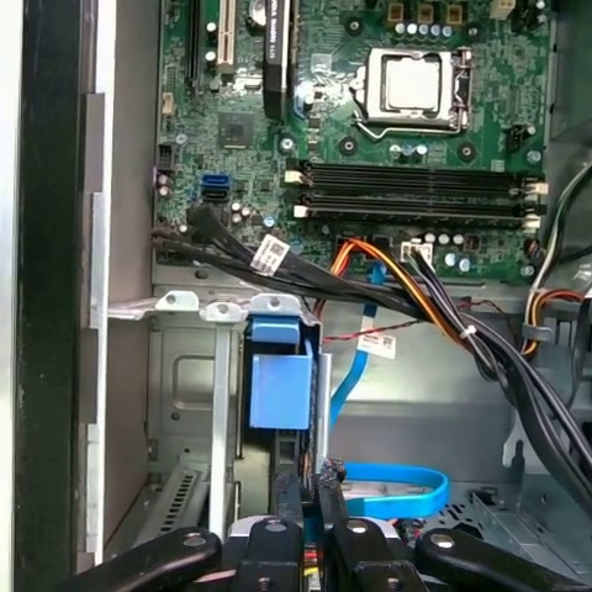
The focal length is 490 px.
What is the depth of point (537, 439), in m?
0.216
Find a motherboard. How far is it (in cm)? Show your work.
Location: (324, 122)
Edges: (159, 128), (542, 142)
Size in pixels = √((542 − 159)² + (142 − 128)²) = 383 px
True size ≈ 24.3 cm
Depth = focal length × true size ÷ size in pixels = 490 × 24.3 ÷ 383 = 31.1 cm
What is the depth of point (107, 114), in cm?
15.8
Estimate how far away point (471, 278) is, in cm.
31.7
